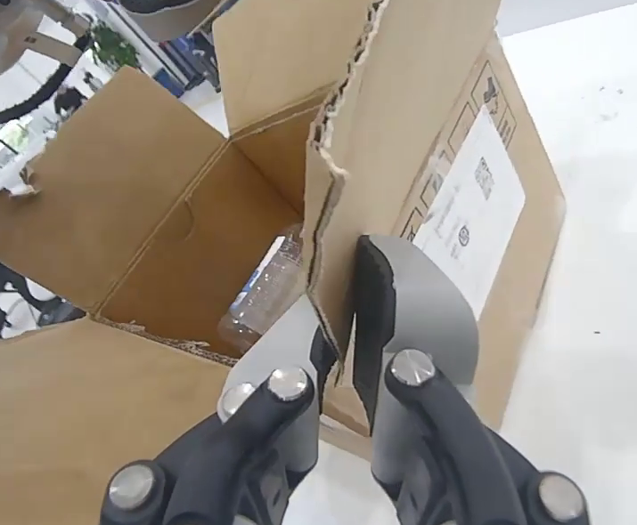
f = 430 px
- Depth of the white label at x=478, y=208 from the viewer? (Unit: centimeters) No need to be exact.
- Roughly 21 cm.
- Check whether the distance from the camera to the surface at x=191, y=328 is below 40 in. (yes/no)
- Yes
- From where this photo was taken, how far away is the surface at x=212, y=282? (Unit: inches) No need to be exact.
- Around 18 in.
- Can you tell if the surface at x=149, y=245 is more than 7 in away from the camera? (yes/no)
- Yes
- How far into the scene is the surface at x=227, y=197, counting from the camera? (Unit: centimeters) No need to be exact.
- 45 cm from the camera.
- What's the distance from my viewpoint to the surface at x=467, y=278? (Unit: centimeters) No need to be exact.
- Roughly 21 cm.
